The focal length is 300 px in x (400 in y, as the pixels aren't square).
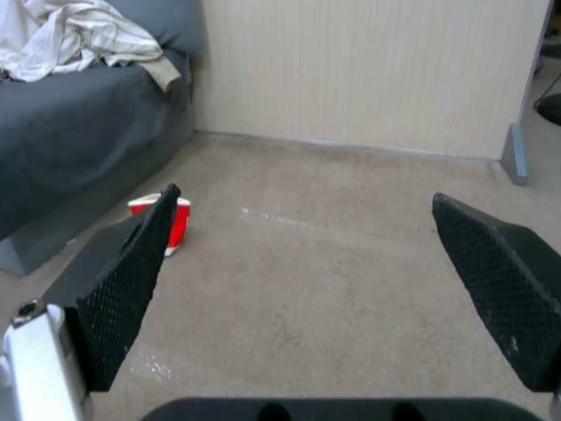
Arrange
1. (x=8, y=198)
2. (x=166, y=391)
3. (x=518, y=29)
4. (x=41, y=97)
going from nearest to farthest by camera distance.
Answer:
(x=166, y=391)
(x=8, y=198)
(x=41, y=97)
(x=518, y=29)

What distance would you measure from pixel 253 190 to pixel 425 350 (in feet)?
1.931

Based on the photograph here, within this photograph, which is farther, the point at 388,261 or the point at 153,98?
the point at 153,98

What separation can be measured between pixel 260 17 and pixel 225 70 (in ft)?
0.685

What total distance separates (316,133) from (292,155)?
12.9cm

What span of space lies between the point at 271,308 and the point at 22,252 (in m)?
0.585

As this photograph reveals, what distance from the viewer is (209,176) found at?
3.365 feet

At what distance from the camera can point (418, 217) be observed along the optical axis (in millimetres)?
812

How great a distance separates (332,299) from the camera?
62.5cm

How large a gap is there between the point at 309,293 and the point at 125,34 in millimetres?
815

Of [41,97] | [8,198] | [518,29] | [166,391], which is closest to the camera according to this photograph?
[166,391]

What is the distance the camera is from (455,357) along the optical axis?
1.701 ft

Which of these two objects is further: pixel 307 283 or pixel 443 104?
pixel 443 104

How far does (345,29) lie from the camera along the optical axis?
39.22 inches

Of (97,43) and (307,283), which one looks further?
(97,43)

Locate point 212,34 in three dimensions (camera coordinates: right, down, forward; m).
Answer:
(-0.255, -0.496, 1.127)

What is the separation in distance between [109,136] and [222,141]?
47.2cm

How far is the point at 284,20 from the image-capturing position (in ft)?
3.407

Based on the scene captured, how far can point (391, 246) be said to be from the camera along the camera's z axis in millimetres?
731

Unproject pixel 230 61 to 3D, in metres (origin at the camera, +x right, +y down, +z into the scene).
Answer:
(-0.191, -0.426, 1.147)

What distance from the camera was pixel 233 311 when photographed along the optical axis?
61.4cm

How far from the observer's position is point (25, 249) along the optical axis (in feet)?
2.287

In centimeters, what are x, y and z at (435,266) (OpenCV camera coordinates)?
(35.5, 9.6, 67.8)
